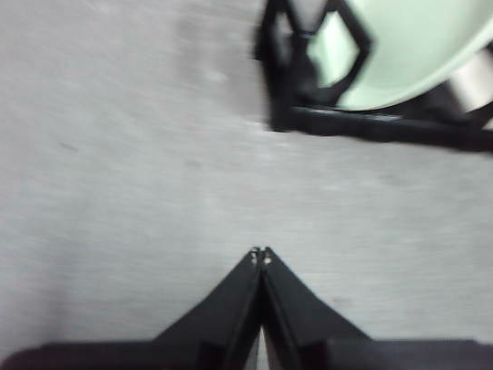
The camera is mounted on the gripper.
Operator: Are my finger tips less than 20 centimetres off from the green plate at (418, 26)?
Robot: Nope
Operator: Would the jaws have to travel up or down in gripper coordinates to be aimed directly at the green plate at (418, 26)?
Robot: Up
